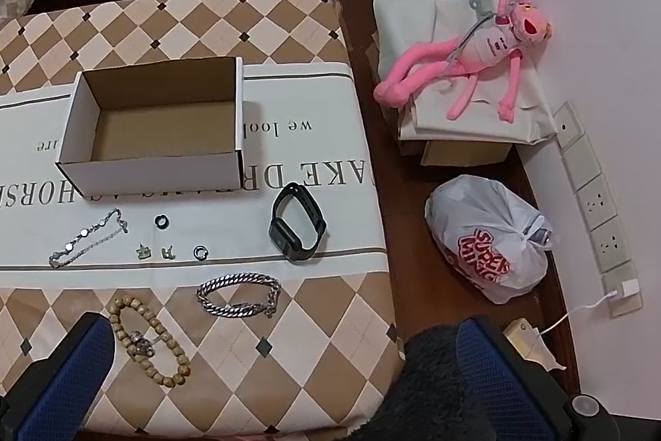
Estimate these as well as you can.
The true width of the black smartwatch @ column 286, row 240 is 55 mm.
Measured from the camera, the cardboard box @ column 159, row 126 is 447 mm away.
Out of the white plastic bag @ column 489, row 234 and the black smartwatch @ column 286, row 240, the one further from the camera is the white plastic bag.
